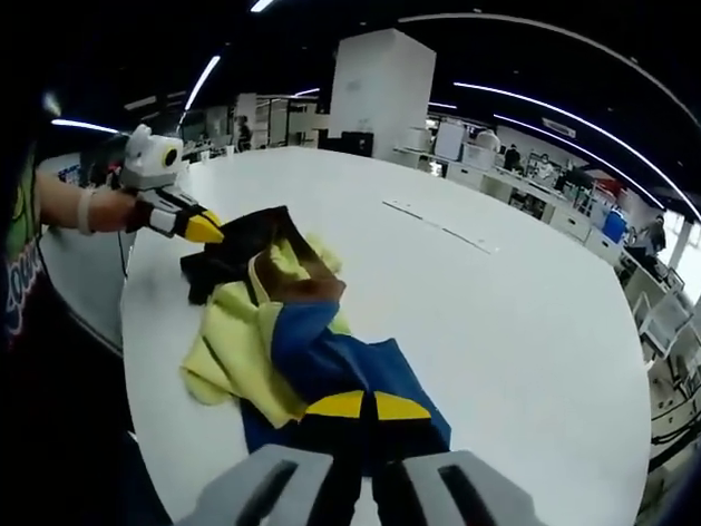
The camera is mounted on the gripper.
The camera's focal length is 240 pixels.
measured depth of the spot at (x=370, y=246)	35.8 cm
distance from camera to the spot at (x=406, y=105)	247.4 cm
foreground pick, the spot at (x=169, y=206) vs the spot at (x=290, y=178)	the spot at (x=169, y=206)
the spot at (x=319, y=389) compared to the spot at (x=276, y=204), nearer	the spot at (x=319, y=389)
